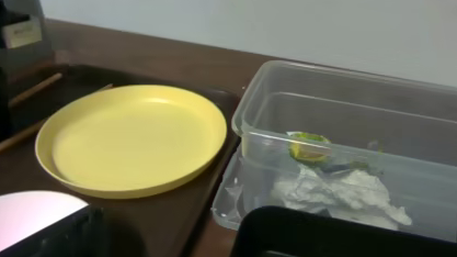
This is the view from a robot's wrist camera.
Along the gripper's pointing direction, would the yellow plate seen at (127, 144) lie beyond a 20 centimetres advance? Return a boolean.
true
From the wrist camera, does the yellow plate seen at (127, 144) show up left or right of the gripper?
left
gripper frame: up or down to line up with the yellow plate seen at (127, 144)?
down
